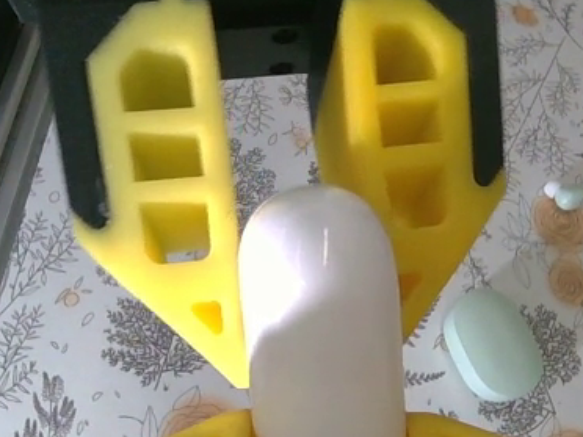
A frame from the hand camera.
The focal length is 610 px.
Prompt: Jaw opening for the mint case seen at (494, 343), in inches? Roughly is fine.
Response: approximately 2 inches

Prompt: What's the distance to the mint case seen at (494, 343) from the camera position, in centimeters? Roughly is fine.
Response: approximately 32 centimeters

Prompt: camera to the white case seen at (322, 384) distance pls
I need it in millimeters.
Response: approximately 78 millimeters

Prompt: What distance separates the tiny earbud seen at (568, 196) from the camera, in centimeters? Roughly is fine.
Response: approximately 38 centimeters

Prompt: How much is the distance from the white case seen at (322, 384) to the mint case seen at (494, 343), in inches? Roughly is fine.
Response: approximately 10 inches

